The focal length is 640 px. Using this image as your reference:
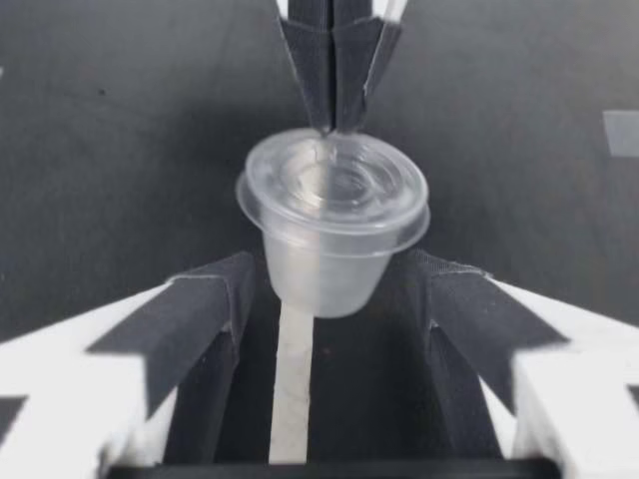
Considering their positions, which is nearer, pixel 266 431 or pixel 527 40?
pixel 266 431

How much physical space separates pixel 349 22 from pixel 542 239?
0.090 metres

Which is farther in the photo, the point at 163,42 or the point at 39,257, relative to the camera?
the point at 163,42

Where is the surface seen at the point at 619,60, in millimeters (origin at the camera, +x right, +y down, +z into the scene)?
(95, -59, 215)

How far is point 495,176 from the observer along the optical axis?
19.1 cm

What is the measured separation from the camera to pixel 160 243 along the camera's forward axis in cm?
17.4

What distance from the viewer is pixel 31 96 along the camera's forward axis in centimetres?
19.4

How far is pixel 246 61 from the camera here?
0.204 m

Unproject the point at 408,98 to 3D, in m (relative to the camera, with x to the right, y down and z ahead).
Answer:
(0.022, -0.044, 0.202)

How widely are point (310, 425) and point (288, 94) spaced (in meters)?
0.102

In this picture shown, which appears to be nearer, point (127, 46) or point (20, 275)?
point (20, 275)

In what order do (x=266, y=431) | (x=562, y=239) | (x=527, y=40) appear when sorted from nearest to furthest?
(x=266, y=431) < (x=562, y=239) < (x=527, y=40)

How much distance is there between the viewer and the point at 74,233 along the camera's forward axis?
0.571 feet

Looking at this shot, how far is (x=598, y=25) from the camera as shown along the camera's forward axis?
8.71 inches

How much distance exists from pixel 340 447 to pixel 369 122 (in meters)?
0.097

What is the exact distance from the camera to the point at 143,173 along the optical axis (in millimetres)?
184

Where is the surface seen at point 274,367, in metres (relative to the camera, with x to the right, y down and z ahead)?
(-0.016, 0.033, 0.161)

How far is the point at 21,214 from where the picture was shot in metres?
0.176

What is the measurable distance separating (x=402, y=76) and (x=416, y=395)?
103 millimetres

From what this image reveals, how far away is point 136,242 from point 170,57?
0.066 meters

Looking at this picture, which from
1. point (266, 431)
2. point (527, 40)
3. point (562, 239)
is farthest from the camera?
point (527, 40)

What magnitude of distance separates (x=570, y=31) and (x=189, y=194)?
0.462 ft

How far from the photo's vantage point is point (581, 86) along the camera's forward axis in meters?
0.208
